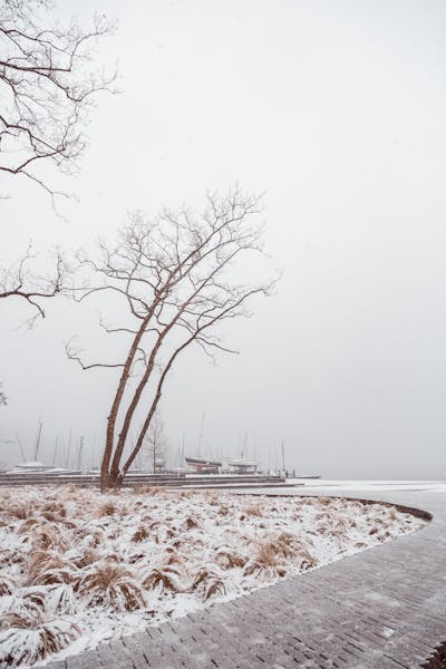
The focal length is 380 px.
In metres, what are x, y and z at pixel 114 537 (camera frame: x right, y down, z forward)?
(-1.44, 2.69, 5.01)

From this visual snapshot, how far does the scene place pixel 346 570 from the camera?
3.75 meters

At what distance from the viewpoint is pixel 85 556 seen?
3.97 m

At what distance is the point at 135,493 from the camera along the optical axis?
34.1 feet

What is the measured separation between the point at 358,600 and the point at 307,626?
0.67 metres

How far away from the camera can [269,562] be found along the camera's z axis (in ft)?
12.9

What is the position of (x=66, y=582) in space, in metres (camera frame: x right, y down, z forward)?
(-1.40, 2.21, 3.38)

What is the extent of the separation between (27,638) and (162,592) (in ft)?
4.28

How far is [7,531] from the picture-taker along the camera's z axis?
5.38 meters

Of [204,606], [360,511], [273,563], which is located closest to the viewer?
[204,606]

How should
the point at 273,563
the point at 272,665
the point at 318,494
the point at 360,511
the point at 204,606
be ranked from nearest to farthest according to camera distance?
1. the point at 272,665
2. the point at 204,606
3. the point at 273,563
4. the point at 360,511
5. the point at 318,494

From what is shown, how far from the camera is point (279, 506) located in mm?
8352

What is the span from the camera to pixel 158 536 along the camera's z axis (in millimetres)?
4934

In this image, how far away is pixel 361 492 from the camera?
44.7ft

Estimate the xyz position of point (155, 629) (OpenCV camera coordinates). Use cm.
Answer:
(-45, 196, 252)

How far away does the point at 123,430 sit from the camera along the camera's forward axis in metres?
12.8

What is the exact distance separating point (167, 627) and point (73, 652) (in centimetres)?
59

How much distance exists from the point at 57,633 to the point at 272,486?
18.6 meters

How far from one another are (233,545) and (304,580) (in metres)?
1.53

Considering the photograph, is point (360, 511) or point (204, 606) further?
point (360, 511)

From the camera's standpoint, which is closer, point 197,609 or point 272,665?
point 272,665

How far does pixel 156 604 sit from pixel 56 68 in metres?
8.70

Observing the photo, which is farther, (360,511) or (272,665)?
(360,511)
